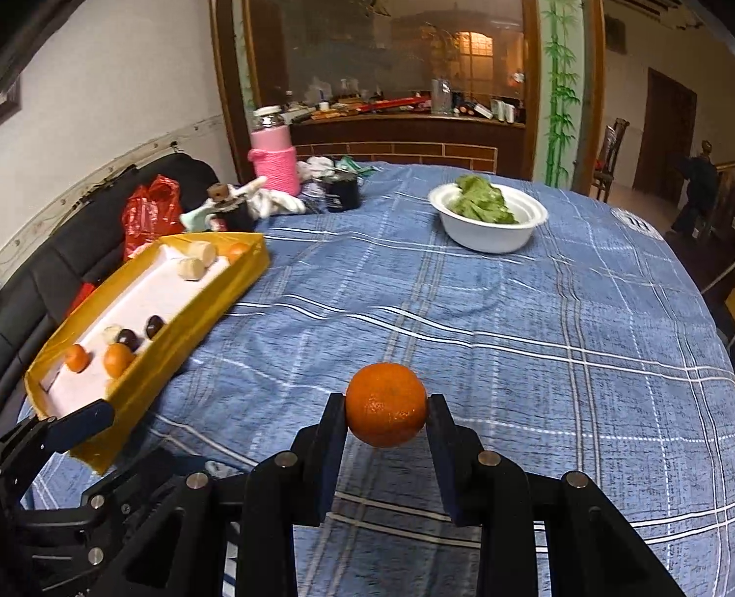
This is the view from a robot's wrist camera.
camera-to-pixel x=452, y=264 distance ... 32.8 centimetres
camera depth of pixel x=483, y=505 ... 5.8 centimetres
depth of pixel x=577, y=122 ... 84.8 centimetres
